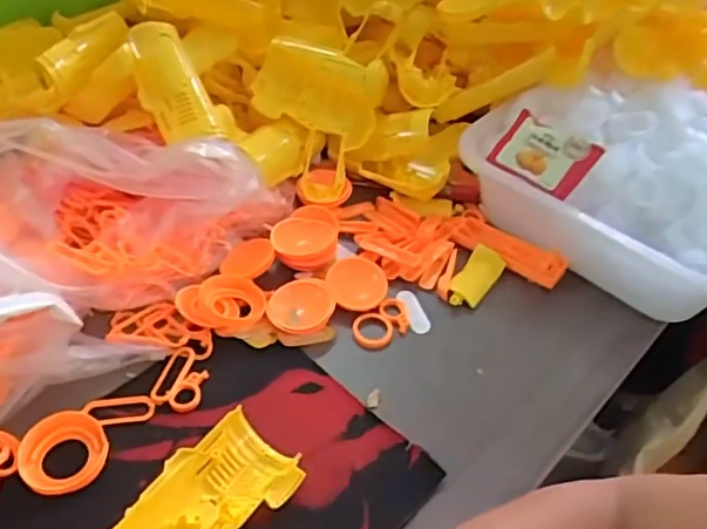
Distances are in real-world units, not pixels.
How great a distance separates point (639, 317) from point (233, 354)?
37.5 cm

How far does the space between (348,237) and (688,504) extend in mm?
388

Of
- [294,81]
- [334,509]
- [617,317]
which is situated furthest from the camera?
[294,81]

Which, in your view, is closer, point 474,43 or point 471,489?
point 471,489

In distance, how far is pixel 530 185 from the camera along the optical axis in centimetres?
59.9

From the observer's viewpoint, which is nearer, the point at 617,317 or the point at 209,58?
the point at 617,317

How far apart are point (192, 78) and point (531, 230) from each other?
0.357 m

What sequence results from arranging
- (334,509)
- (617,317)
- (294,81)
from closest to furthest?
(334,509) → (617,317) → (294,81)

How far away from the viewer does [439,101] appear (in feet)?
2.319

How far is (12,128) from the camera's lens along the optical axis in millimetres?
509

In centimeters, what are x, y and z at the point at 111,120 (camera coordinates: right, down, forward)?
(-24.2, -14.4, 65.5)

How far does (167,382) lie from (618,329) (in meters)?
0.402

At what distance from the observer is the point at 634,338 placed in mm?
595

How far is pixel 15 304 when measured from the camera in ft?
1.454

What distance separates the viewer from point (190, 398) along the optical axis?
51.8 cm

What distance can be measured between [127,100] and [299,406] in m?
0.362

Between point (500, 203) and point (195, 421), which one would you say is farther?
point (500, 203)

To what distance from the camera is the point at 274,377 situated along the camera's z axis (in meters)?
0.539

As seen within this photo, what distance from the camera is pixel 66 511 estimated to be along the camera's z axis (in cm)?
44.5

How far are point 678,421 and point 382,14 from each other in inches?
24.41

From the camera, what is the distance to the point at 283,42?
2.347 feet

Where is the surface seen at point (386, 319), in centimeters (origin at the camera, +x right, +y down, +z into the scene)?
(2.9, 4.9, 58.5)

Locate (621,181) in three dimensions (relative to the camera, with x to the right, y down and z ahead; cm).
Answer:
(24.8, -7.7, 60.5)
